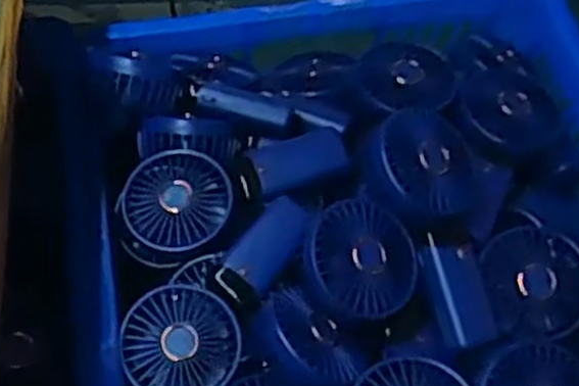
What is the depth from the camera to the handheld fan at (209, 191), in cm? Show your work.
Edges: (128, 231), (333, 130)
Actual span across the view: about 18.6 cm
Span in the image = sqrt((333 - 128)^2 + (231 - 130)^2) = 229 px
Focal length: about 820 px
Distance = focal length * actual span / span in the image = 820 * 18.6 / 229 = 66.6 cm
